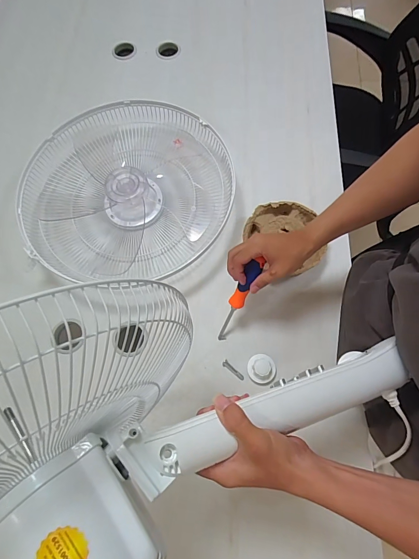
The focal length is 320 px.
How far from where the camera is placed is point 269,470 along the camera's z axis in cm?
31.3

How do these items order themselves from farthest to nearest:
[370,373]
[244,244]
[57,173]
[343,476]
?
[57,173]
[244,244]
[370,373]
[343,476]

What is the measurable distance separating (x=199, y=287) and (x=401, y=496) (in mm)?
453

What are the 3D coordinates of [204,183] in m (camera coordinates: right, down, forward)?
(-0.010, -0.216, 0.723)

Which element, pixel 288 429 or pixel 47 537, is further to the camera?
pixel 288 429

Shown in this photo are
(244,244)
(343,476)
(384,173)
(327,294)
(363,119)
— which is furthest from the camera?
(363,119)

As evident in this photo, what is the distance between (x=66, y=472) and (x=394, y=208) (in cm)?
49.6

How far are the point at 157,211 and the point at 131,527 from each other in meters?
0.570

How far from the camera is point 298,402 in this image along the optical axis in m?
0.350

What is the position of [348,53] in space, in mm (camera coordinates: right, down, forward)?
(641, -1046, 1487)

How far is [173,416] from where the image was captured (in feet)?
1.855

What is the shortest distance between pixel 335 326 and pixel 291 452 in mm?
339

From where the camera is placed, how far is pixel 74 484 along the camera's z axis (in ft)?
0.908

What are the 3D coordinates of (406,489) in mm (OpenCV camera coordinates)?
(189, 200, 306)

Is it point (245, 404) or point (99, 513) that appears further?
point (245, 404)

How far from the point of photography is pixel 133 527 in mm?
276

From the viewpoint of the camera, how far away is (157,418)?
55.3 centimetres

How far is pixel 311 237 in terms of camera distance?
0.489 metres

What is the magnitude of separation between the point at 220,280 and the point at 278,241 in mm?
196

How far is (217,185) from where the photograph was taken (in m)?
0.705

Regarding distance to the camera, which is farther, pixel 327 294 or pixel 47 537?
pixel 327 294

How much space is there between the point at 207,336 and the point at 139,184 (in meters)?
0.350

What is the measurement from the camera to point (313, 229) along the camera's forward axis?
0.492 metres
